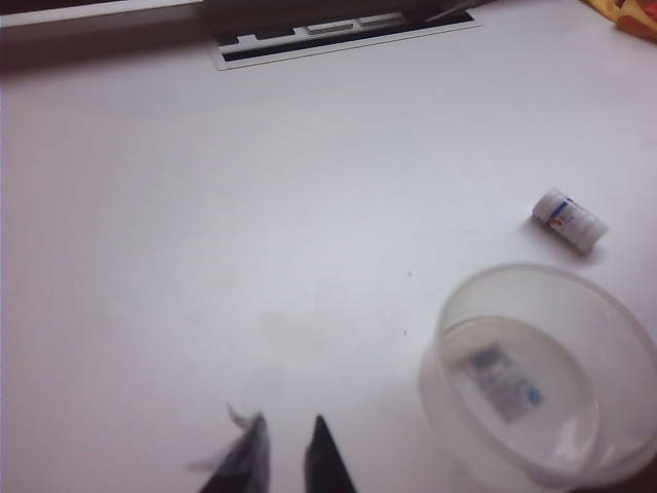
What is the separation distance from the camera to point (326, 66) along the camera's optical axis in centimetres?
60.1

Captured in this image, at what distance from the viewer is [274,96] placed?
558 mm

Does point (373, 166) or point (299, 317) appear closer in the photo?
point (299, 317)

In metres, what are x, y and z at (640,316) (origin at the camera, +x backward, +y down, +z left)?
(-0.425, 0.063, -0.275)

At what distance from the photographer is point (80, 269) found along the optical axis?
403 mm

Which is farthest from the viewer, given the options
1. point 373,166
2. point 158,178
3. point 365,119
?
point 365,119

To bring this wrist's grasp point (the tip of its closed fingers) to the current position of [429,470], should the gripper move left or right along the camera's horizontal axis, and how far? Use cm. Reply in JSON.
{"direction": "right", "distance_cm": 7.5}

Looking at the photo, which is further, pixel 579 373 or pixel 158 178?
pixel 158 178

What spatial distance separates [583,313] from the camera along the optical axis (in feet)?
1.281

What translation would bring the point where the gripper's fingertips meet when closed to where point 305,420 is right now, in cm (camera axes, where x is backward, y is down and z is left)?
(-25.2, 9.1, 1.4)

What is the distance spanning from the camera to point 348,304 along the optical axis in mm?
406

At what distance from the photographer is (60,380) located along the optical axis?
1.143 feet

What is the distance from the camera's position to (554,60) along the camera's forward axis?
0.655 m

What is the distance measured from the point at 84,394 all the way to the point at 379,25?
58.5 cm

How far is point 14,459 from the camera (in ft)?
1.034

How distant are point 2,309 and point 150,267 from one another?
0.116m

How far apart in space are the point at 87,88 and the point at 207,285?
303 millimetres

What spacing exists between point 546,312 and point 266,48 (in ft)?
1.525

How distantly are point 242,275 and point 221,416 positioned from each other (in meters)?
0.121

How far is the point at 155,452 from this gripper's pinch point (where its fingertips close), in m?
0.280

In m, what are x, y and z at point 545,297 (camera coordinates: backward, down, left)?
(-0.388, 0.041, -0.173)

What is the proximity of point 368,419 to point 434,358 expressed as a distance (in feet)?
0.242

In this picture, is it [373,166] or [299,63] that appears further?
[299,63]

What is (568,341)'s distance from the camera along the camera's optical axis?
403 millimetres

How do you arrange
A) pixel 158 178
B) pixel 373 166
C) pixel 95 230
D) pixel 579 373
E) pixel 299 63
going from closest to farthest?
pixel 579 373
pixel 95 230
pixel 158 178
pixel 373 166
pixel 299 63

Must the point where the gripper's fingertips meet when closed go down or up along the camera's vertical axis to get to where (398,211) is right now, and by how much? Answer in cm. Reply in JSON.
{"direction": "up", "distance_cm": 7.5}

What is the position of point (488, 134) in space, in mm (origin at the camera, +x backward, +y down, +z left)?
(-553, -134, -178)
